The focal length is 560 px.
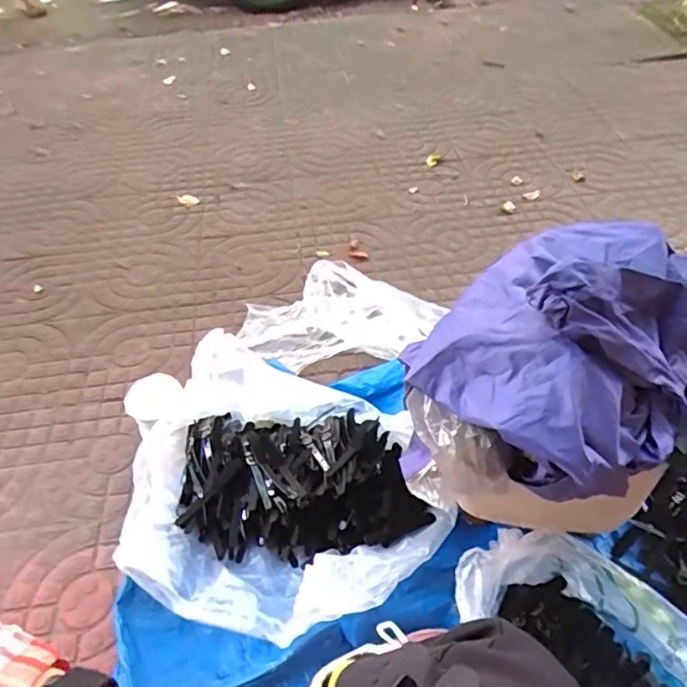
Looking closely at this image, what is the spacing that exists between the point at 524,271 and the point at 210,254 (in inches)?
34.81

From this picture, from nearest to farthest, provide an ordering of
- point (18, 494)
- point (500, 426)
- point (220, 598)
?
point (500, 426) → point (220, 598) → point (18, 494)

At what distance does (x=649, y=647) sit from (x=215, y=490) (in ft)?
1.98

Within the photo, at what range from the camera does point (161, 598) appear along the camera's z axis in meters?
0.77

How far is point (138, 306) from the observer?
4.134 ft

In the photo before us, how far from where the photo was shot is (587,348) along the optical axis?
57.6 cm

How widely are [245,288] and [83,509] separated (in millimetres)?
571

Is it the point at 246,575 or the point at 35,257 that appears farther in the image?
the point at 35,257

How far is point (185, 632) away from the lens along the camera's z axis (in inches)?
30.62

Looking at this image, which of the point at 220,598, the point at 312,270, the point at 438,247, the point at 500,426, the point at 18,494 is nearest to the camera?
the point at 500,426

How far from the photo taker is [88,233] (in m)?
1.45

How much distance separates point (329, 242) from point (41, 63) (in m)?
1.48

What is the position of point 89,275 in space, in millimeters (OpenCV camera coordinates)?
(-608, -163, 1332)

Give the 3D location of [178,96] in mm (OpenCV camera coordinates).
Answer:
(-586, -874, 1975)

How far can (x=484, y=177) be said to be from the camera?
1603 mm

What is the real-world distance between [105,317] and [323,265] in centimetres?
49.9

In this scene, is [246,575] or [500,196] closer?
[246,575]

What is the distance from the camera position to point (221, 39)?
8.470 ft

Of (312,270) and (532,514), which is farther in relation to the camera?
(312,270)

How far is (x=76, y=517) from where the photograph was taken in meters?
0.91

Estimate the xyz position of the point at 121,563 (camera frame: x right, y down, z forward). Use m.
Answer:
(-0.300, 0.298, 0.755)

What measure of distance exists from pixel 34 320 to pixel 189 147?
0.80m

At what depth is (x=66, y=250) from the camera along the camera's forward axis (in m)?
1.39
